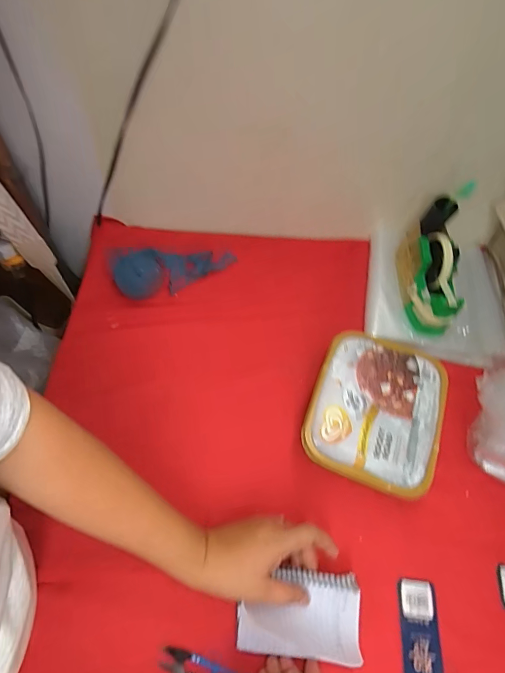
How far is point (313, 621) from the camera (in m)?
0.408
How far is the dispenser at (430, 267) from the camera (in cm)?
58.0
